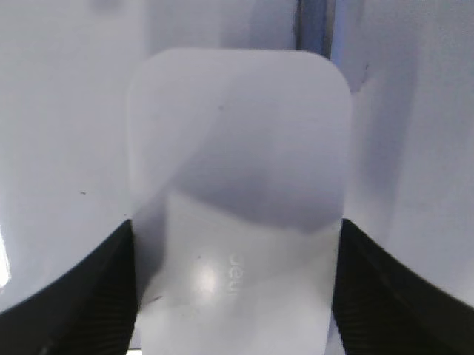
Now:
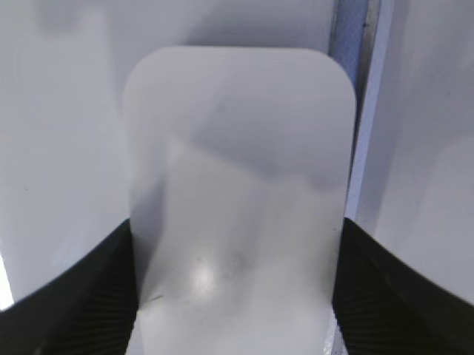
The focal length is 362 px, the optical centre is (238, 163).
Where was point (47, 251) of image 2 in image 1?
out of view
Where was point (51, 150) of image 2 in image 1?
out of view
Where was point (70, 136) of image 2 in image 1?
out of view
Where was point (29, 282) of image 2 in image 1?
out of view
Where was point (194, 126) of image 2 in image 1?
out of view
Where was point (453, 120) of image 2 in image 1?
out of view
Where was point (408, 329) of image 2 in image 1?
on the gripper
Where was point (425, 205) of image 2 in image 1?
out of view
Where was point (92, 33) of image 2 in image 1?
out of view
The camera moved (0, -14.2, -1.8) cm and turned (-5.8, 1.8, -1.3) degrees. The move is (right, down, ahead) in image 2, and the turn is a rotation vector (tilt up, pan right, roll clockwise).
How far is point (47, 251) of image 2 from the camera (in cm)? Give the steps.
Match in image 1: out of view, so can't triangulate
Depth by eye ~ 13.6 cm
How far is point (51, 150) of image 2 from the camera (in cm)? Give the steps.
Match in image 1: out of view, so can't triangulate
Depth by eye ~ 12.0 cm
